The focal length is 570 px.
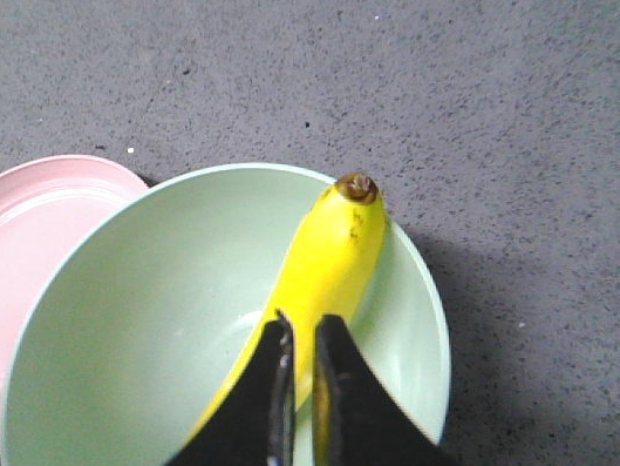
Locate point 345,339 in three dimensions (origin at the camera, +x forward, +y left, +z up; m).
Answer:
(0.102, -0.006, -0.019)

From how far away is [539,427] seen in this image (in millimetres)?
300

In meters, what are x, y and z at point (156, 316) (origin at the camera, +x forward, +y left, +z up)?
(0.333, 0.089, -0.048)

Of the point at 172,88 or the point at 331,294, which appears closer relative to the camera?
the point at 331,294

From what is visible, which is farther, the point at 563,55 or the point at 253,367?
the point at 563,55

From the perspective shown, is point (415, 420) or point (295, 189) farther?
point (295, 189)

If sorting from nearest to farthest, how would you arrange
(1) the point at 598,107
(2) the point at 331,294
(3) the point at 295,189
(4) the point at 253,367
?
(4) the point at 253,367
(2) the point at 331,294
(3) the point at 295,189
(1) the point at 598,107

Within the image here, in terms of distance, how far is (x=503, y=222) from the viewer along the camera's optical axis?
0.360 meters

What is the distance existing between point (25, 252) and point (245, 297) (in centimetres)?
18.8

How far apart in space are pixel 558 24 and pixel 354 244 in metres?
0.293

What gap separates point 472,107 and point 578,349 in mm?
179

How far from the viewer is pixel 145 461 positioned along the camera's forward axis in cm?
29.3

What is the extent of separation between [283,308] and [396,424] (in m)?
0.200

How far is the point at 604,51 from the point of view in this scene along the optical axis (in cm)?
41.0

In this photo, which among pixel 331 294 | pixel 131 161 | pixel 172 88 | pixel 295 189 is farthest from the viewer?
pixel 172 88

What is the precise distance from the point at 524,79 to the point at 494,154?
6.9 centimetres

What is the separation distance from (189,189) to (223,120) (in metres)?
0.163

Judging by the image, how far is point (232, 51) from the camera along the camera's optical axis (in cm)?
49.0

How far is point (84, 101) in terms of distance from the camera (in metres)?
0.495

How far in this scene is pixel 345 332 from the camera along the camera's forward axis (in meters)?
0.105

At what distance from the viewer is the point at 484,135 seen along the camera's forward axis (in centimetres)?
39.5

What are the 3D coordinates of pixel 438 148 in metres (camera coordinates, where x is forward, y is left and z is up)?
(0.397, -0.089, 0.058)

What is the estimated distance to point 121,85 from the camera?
496 millimetres
